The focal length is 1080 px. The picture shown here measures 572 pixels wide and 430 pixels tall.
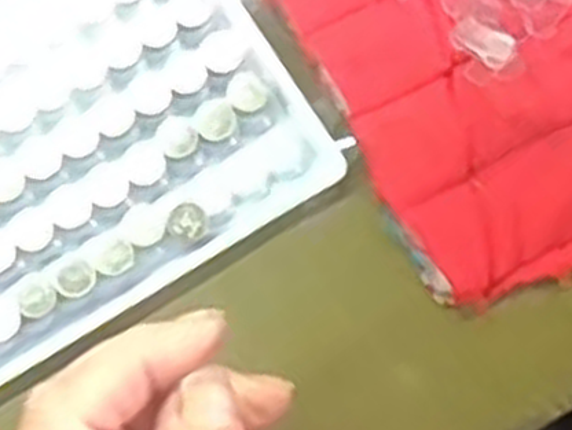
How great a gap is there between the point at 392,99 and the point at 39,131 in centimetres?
9.9

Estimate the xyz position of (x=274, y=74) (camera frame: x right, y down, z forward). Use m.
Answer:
(-0.003, -0.040, 0.304)

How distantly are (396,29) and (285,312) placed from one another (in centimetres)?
8.6

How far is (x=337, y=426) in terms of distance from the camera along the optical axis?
0.965ft

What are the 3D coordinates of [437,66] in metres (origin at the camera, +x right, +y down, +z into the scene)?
(0.043, -0.042, 0.308)

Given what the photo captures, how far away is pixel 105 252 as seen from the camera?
0.286 m

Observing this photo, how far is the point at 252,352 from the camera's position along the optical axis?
297mm

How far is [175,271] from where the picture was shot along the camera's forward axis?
0.298 m

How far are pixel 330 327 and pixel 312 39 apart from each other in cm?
8.1

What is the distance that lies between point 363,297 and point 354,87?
5.9cm

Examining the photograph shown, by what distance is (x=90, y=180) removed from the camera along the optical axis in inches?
11.33

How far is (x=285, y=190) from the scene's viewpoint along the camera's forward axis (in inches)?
11.92

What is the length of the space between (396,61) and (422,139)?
0.024m

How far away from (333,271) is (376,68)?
59 millimetres

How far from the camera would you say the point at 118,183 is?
289 mm

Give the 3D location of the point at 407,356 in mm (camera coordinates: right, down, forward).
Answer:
(32, 38, 297)

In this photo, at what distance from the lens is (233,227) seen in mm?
301

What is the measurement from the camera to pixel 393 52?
12.14 inches
